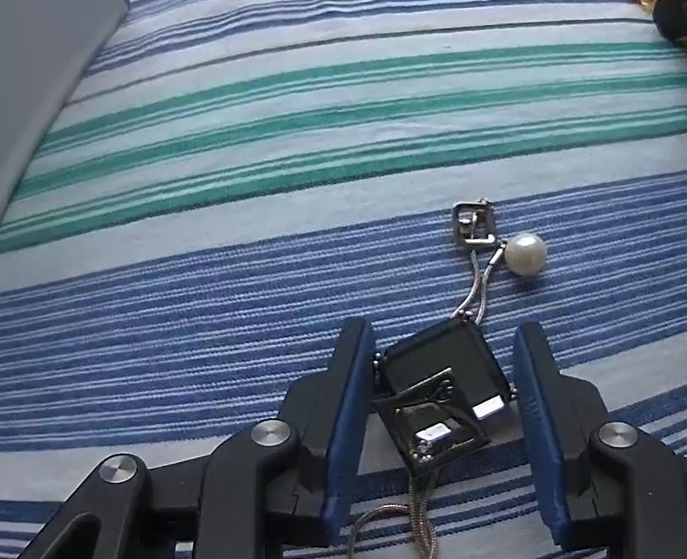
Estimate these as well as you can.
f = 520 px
The distance between the lens and pixel 476,302 is 13 cm.
The distance between the lens and pixel 165,73 is 18 cm.
The distance between the lens and pixel 128,62 is 18 cm.
The distance between the lens and pixel 37,9 is 15 cm.
